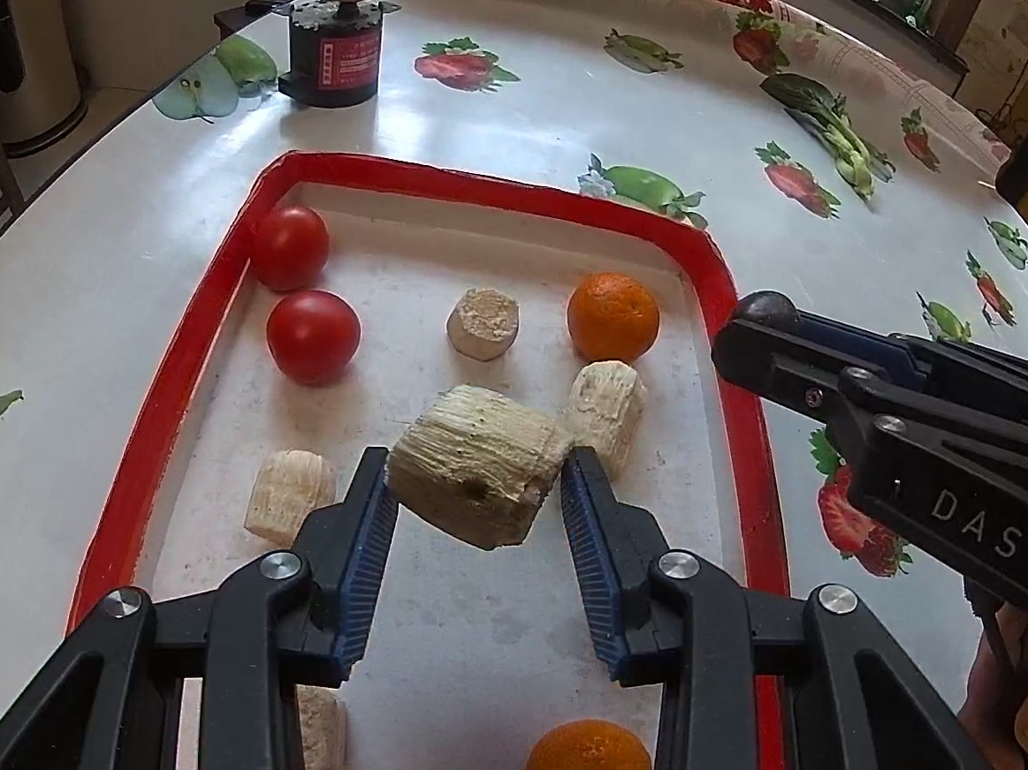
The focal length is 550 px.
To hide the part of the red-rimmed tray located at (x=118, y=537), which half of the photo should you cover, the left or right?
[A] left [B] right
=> A
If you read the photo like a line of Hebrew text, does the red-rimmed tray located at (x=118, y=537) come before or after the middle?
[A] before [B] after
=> B
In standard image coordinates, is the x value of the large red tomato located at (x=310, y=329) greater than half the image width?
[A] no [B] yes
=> A
